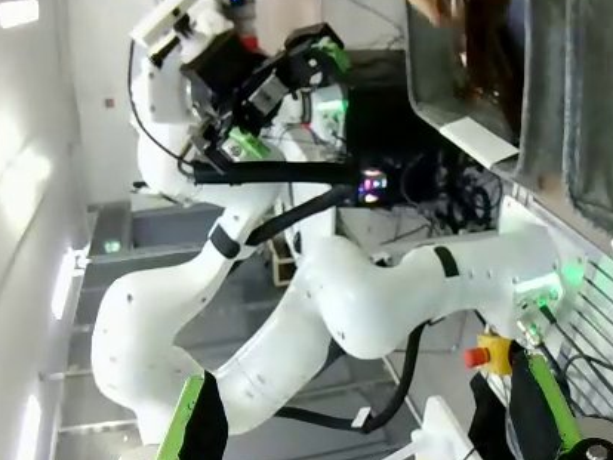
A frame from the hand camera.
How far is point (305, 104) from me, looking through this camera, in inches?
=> about 71.4 inches
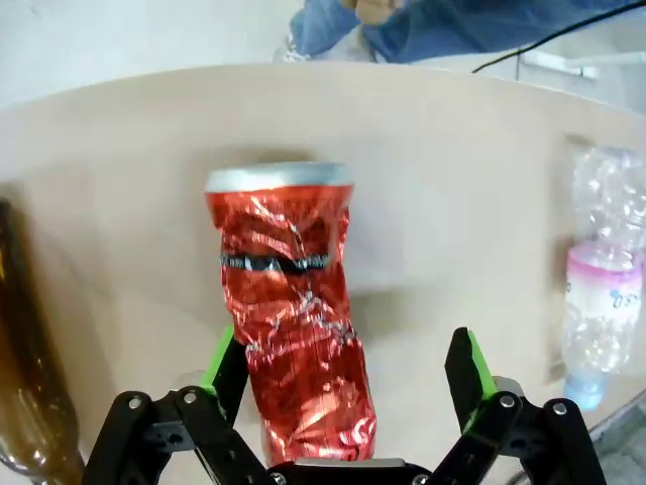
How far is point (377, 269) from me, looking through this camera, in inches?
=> about 6.6 inches
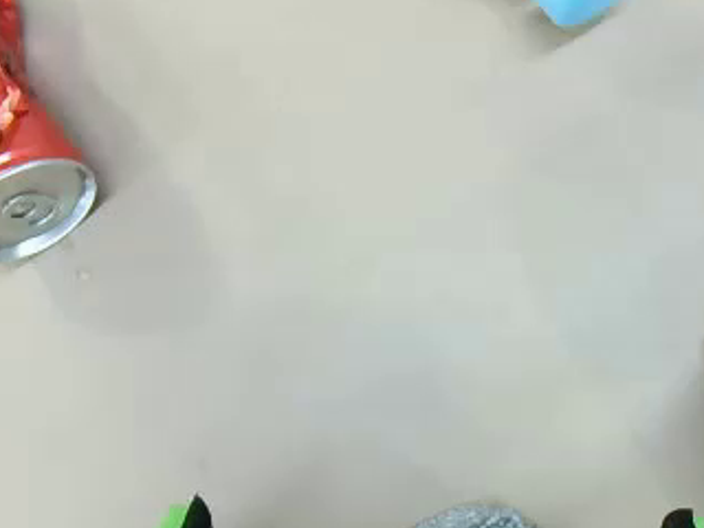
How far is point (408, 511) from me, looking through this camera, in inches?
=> about 9.3 inches
